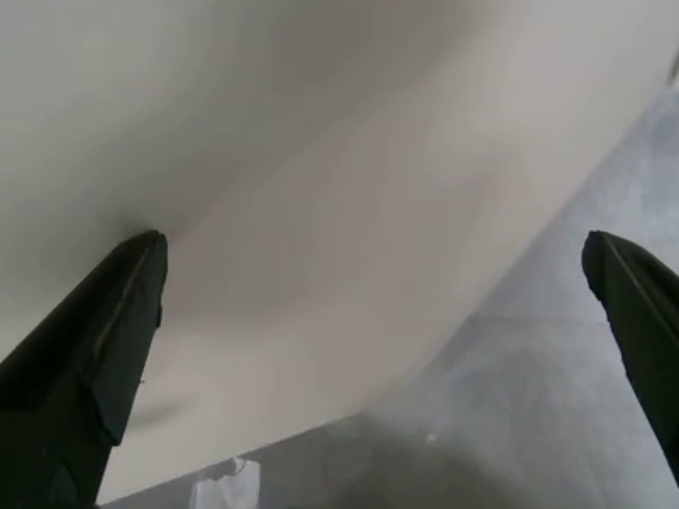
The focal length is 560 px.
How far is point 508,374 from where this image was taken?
0.623m

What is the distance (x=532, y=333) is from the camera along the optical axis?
2.051 feet

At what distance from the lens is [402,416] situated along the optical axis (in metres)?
0.665

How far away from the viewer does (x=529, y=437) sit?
600 mm

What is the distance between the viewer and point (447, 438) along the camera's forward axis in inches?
25.05

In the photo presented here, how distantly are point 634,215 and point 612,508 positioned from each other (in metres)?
0.307

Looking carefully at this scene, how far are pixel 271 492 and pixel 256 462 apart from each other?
0.147 ft

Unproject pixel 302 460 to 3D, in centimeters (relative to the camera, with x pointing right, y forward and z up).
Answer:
(-4.8, 71.5, -26.8)

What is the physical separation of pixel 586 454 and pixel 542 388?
0.254ft

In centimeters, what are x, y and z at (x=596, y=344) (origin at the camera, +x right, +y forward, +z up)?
(27.6, 59.3, -9.7)

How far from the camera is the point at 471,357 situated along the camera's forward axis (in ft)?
2.119

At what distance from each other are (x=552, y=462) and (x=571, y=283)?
196 millimetres

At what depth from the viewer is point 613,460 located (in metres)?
0.561

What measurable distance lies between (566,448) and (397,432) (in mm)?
189

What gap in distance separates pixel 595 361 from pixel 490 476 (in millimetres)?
170

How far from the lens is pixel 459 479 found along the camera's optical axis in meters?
0.622

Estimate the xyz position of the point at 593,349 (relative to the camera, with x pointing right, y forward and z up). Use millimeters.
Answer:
(273, 593, -102)

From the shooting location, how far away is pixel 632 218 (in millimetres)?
605
